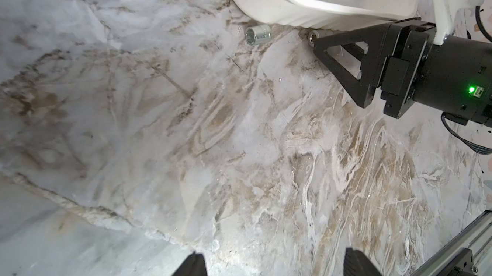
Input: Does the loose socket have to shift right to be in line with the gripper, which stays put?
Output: yes
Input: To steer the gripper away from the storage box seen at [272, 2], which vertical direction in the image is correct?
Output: down
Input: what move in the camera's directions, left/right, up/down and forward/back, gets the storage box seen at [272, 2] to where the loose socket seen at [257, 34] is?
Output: left: 1.3 cm, then down: 1.4 cm, then forward: 2.9 cm
